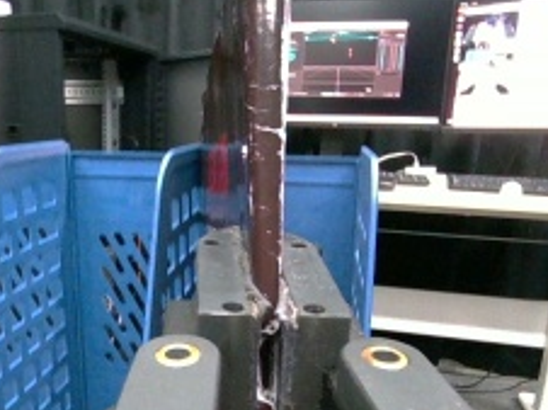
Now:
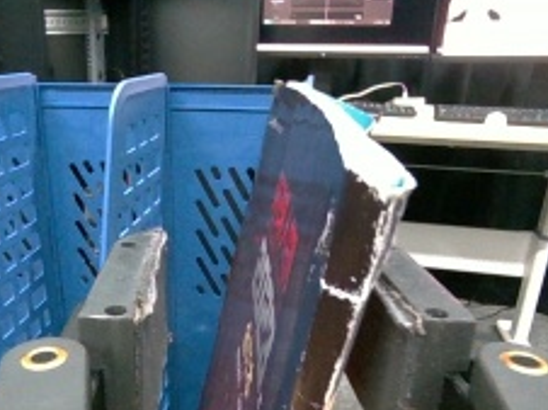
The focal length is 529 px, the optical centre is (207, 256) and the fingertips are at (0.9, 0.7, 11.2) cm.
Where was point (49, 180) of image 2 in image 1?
[77, 253]
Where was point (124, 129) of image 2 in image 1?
[170, 201]
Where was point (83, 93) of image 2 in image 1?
[117, 162]
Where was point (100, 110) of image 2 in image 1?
[136, 180]
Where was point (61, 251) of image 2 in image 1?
[86, 328]
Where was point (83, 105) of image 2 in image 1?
[117, 175]
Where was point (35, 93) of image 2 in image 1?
[67, 162]
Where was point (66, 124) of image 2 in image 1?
[98, 195]
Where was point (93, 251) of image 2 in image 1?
[120, 328]
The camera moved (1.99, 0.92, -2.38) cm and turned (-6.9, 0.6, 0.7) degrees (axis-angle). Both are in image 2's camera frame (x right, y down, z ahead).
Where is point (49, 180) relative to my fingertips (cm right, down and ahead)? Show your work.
Same point in image 1: (77, 253)
Lens distortion: small
Without the rotation = (77, 253) rotated by (6.9, -0.6, -0.7) degrees = (70, 190)
Disparity in x = 70 − 49 = 21 px
Pixels from centre = 70 − 207 = -137 px
Depth = (focal length × move right − pixels from centre × move ahead) ÷ disparity = (529 × 1.99 − (-137) × (-2.38)) ÷ 21 = (1052.71 − 326.06) ÷ 21 = 726.65 ÷ 21 = 34.6 cm
Right of the camera = (x − centre x) × depth ÷ focal length = (49 − 207) × 34.6 ÷ 529 = -10.3 cm
Down from the camera = (y − centre y) × depth ÷ focal length = (180 − 256) × 34.6 ÷ 529 = -5.0 cm
From the fingertips = (right, down, depth) − fingertips = (-10.3, -5.0, 34.6) − (0.9, 0.7, 11.2) = (-11.2, -5.7, 23.4) cm
Between the fingers? no
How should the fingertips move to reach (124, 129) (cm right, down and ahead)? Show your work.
Same point in image 1: (170, 201)
Lens distortion: small
Without the rotation = (170, 201) rotated by (6.9, -0.6, -0.7) degrees = (163, 136)
Disparity in x = 163 − 124 = 39 px
Pixels from centre = 163 − 207 = -44 px
Depth = (focal length × move right − pixels from centre × move ahead) ÷ disparity = (529 × 1.99 − (-44) × (-2.38)) ÷ 39 = (1052.71 − 104.72) ÷ 39 = 947.99 ÷ 39 = 24.3 cm
Right of the camera = (x − centre x) × depth ÷ focal length = (124 − 207) × 24.3 ÷ 529 = -3.8 cm
Down from the camera = (y − centre y) × depth ÷ focal length = (129 − 256) × 24.3 ÷ 529 = -5.8 cm
From the fingertips = (right, down, depth) − fingertips = (-3.8, -5.8, 24.3) − (0.9, 0.7, 11.2) = (-4.7, -6.5, 13.1) cm
Between the fingers? no
